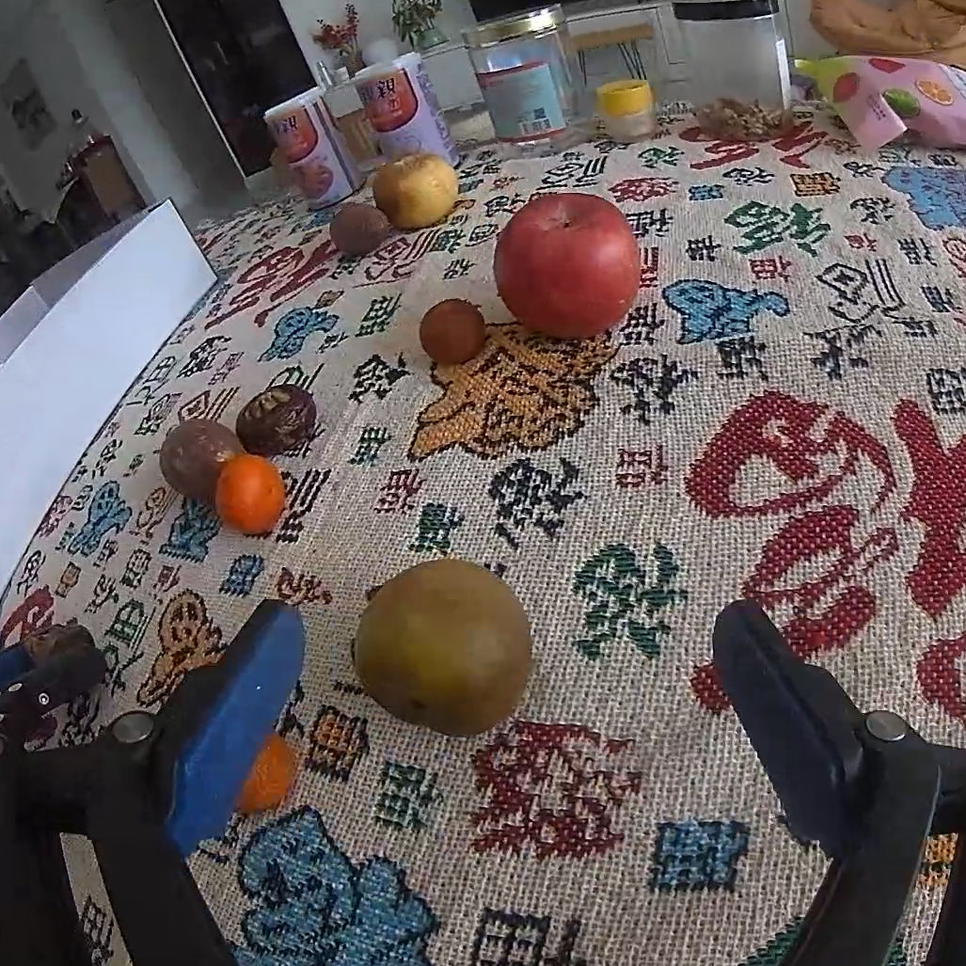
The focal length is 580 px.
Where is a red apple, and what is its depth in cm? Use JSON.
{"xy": [567, 266], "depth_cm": 22.3}
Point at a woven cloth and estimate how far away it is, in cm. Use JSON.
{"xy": [896, 398], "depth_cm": 18.0}
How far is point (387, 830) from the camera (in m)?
0.137
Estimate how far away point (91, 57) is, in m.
2.626
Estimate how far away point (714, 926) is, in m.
0.096
